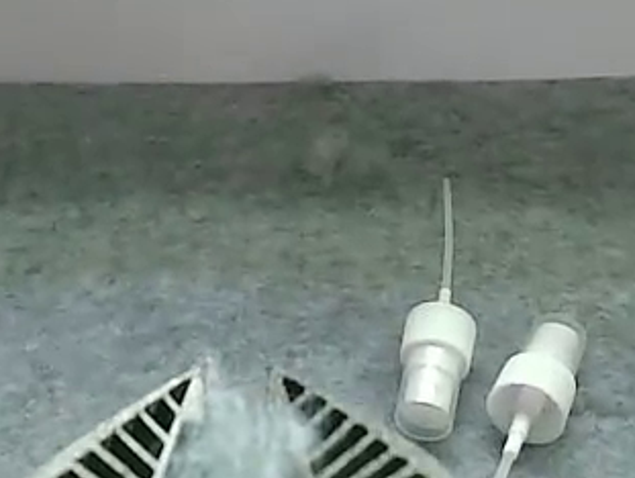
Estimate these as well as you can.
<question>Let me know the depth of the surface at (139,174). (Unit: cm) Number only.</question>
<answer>40.4</answer>
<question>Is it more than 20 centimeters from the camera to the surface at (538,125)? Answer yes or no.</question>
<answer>yes</answer>
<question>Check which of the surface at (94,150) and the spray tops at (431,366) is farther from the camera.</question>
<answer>surface at (94,150)</answer>
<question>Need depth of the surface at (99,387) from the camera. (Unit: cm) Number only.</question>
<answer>30.1</answer>
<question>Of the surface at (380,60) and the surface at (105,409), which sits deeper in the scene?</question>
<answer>surface at (380,60)</answer>
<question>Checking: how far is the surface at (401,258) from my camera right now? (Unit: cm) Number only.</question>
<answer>35.4</answer>
